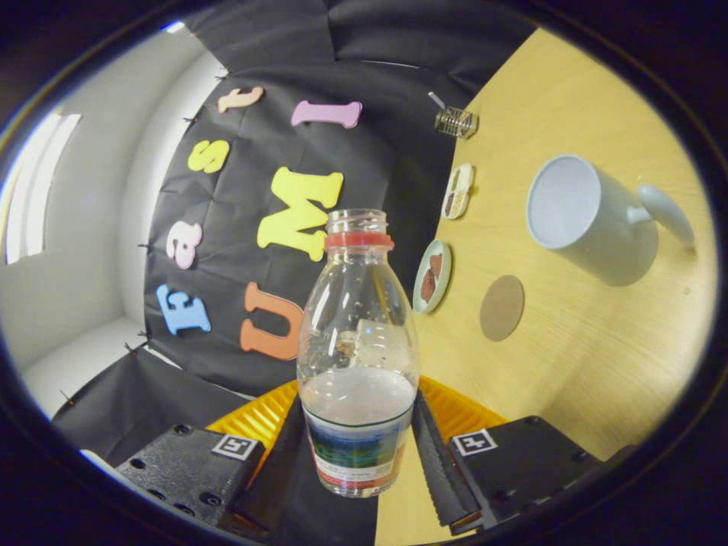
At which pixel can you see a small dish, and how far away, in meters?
(431, 277), 0.564 meters

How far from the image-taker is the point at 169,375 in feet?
2.745

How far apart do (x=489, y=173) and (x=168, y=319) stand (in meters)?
1.507

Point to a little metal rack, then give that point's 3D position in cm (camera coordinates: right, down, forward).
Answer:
[454,120], at (23.9, -45.5, 49.7)

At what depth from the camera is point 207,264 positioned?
94.0 centimetres

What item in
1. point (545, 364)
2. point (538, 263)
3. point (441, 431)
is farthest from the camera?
point (538, 263)

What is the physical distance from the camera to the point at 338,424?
8.6 cm

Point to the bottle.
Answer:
(359,356)

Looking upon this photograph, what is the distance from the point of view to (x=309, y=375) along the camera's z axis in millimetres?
96

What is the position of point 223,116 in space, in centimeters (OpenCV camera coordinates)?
(-69.9, -93.2, 85.9)

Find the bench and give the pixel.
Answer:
(591,356)

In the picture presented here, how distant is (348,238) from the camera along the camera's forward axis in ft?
0.326

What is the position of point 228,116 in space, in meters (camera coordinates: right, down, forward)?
(-0.660, -0.914, 0.856)

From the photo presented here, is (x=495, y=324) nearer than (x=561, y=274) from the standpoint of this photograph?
No

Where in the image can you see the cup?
[582, 217]

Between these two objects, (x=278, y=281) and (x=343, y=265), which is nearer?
(x=343, y=265)

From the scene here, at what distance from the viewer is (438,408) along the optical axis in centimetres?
9.5

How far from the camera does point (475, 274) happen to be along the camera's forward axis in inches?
15.75

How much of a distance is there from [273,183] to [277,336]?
69.1 centimetres

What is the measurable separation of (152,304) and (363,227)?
1514 mm

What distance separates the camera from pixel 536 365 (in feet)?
0.611

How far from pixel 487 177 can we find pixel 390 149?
1.579ft
